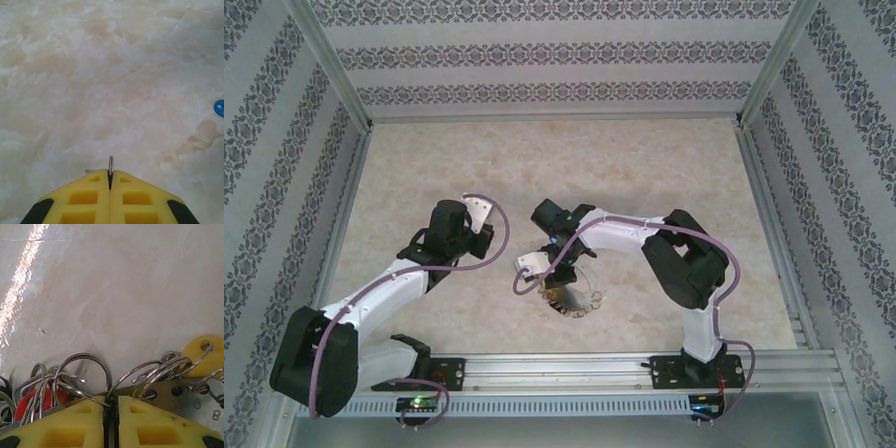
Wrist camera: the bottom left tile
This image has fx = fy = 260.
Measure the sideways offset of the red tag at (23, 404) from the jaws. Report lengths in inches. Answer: Best guess: 1.4 in left.
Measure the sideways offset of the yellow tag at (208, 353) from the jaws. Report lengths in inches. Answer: Best guess: 1.5 in right.
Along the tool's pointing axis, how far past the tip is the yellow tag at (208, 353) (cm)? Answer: Estimated 1.3 cm.
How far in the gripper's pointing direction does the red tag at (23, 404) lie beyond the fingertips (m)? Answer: It's 0.006 m.
